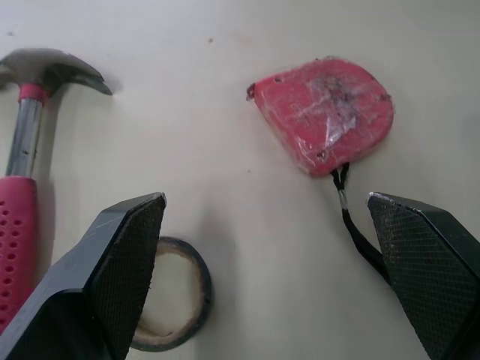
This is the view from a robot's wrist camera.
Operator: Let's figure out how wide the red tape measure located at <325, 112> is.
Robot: About 5.8 cm.
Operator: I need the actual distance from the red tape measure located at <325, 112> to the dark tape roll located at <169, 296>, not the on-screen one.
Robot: About 10.5 cm.
